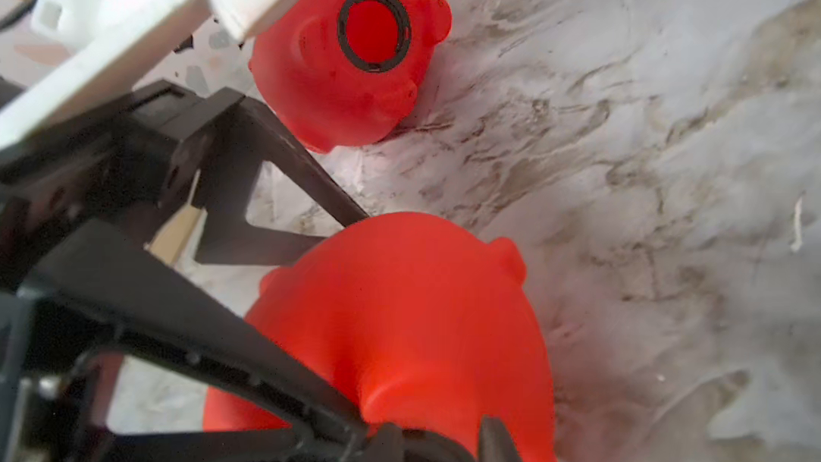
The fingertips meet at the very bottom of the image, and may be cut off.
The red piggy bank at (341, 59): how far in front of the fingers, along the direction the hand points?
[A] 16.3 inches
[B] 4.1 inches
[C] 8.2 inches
C
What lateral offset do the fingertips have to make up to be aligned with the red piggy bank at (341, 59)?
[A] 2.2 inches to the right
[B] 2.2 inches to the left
B
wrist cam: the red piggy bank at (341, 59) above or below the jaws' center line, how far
0.3 inches up
